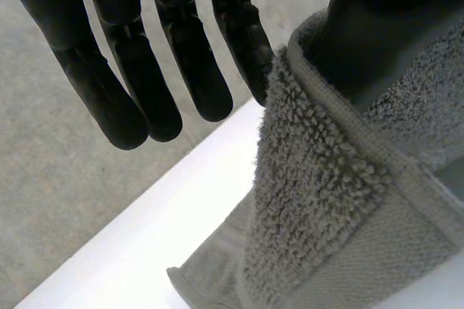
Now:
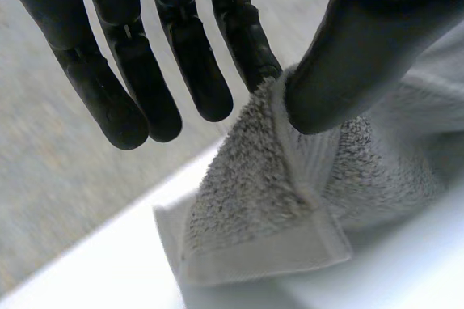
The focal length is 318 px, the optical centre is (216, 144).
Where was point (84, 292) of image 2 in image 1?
[88, 295]
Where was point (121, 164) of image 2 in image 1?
[107, 181]
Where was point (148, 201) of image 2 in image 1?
[133, 211]
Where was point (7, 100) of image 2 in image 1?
[2, 139]
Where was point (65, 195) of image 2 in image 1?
[62, 213]
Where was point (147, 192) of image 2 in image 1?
[132, 202]
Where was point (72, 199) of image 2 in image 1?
[68, 215]
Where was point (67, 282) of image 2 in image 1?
[73, 288]
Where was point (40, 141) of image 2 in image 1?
[35, 170]
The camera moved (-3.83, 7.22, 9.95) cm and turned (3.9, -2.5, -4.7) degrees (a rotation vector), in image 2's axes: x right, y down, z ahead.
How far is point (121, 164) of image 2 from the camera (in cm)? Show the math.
Match in image 1: (107, 181)
Lens distortion: small
Corrected for the turn = (107, 181) rotated by (-3.9, 2.5, 4.7) degrees = (118, 194)
Parallax in y = 194 - 164 = 30 px
Pixels from centre = 194 - 144 = 50 px
Depth = (focal length * move down - pixels from centre * move ahead) / parallax = (318 * 7.22 - 50 * 9.95) / 30 = (2295.96 - 497.5) / 30 = 1798.46 / 30 = 59.9 cm
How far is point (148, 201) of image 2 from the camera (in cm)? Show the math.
Match in image 1: (133, 211)
Lens distortion: small
Corrected for the turn = (133, 211) rotated by (-3.9, 2.5, 4.7) degrees = (140, 227)
Parallax in y = 227 - 201 = 26 px
Pixels from centre = 227 - 144 = 83 px
Depth = (focal length * move down - pixels from centre * move ahead) / parallax = (318 * 7.22 - 83 * 9.95) / 26 = (2295.96 - 825.85) / 26 = 1470.11 / 26 = 56.5 cm
